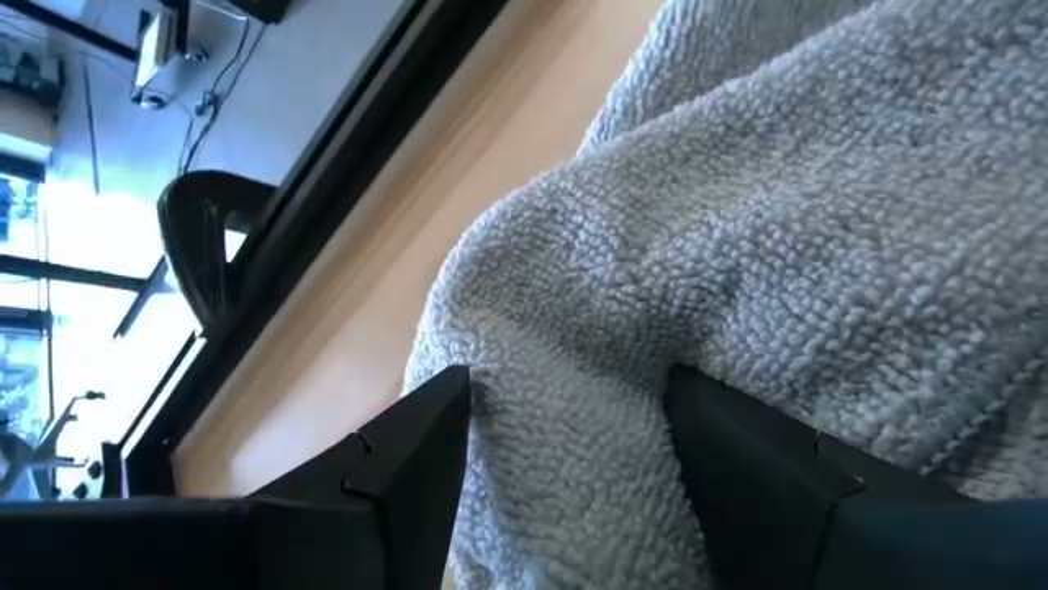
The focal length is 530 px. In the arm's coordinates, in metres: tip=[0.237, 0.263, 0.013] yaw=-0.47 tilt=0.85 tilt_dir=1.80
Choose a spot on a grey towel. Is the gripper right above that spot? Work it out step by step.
Grey towel: at (783, 231)
Spot straight below the gripper: (576, 392)
Error right in the picture ≈ 0.043 m
Error up in the picture ≈ 0.023 m
Picture right, in the arm's axes = (cos(yaw), sin(yaw)) = (cos(-0.47), sin(-0.47)) = (0.892, -0.453)
Picture up, in the arm's axes = (-sin(yaw), cos(yaw)) = (0.453, 0.892)
Move = error right × picture right + error up × picture up = 0.043 × (0.892, -0.453) + 0.023 × (0.453, 0.892) = (0.049, 0.001) m
Target = tip + move = (0.237, 0.263) + (0.049, 0.001) = (0.286, 0.264) m
Distance to move = √(0.049² + 0.001²) = 0.049 m
Lined up (within 0.02 m)? 0.049 ≥ 0.02, so no
